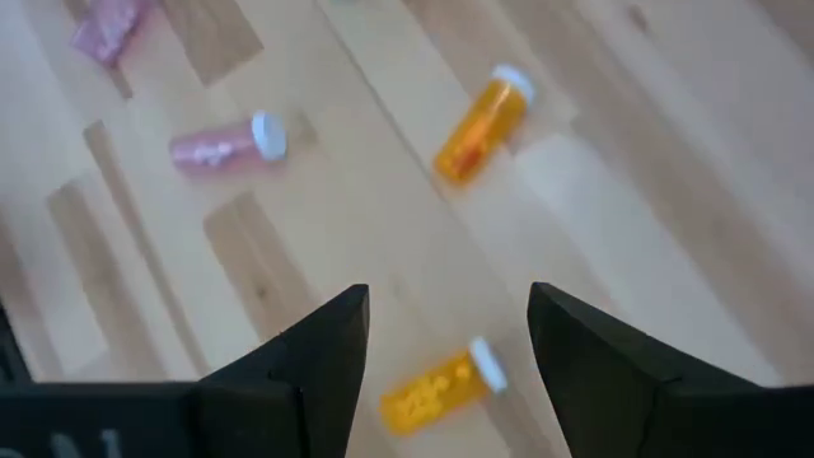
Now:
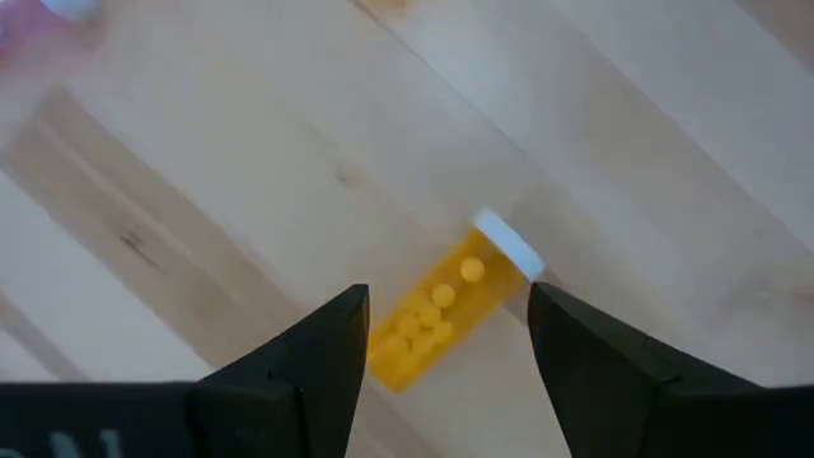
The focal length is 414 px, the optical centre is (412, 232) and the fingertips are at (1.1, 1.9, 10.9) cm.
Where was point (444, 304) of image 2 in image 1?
[440, 388]
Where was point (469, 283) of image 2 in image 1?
[459, 379]
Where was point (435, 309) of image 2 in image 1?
[434, 390]
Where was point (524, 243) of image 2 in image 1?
[496, 366]
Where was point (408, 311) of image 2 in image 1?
[417, 387]
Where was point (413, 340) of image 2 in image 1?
[415, 407]
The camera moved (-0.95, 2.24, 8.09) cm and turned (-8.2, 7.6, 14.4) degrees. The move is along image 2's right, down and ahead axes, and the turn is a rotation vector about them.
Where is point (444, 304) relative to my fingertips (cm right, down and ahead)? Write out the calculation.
In image 1: (440, 388)
Lens distortion: small
Corrected for the turn = (440, 388) rotated by (8.2, -7.6, -14.4) degrees = (414, 319)
Shift in x = 414 − 444 = -30 px
Pixels from centre = 414 − 412 = 2 px
Depth = (focal length × move right − pixels from centre × move ahead) / shift = (414 × (-0.95) − 2 × 8.09) / (-30) = (-393.3 − 16.18) / (-30) = -409.48 / (-30) = 13.6 cm
Right of the camera = (x − centre x) × depth / focal length = (444 − 412) × 13.6 / 414 = 1.1 cm
Down from the camera = (y − centre y) × depth / focal length = (304 − 232) × 13.6 / 414 = 2.4 cm
Offset = (right, down, depth) − fingertips = (1.1, 2.4, 13.6) − (1.1, 1.9, 10.9) = (0.0, 0.5, 2.7) cm
Between the fingers? no
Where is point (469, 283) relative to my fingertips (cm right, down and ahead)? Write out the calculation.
In image 1: (459, 379)
Lens distortion: small
Corrected for the turn = (459, 379) rotated by (8.2, -7.6, -14.4) degrees = (430, 306)
Shift in x = 430 − 469 = -39 px
Pixels from centre = 430 − 412 = 18 px
Depth = (focal length × move right − pixels from centre × move ahead) / shift = (414 × (-0.95) − 18 × 8.09) / (-39) = (-393.3 − 145.62) / (-39) = -538.92 / (-39) = 13.8 cm
Right of the camera = (x − centre x) × depth / focal length = (469 − 412) × 13.8 / 414 = 1.9 cm
Down from the camera = (y − centre y) × depth / focal length = (283 − 232) × 13.8 / 414 = 1.7 cm
Offset = (right, down, depth) − fingertips = (1.9, 1.7, 13.8) − (1.1, 1.9, 10.9) = (0.8, -0.2, 2.9) cm
Between the fingers? no
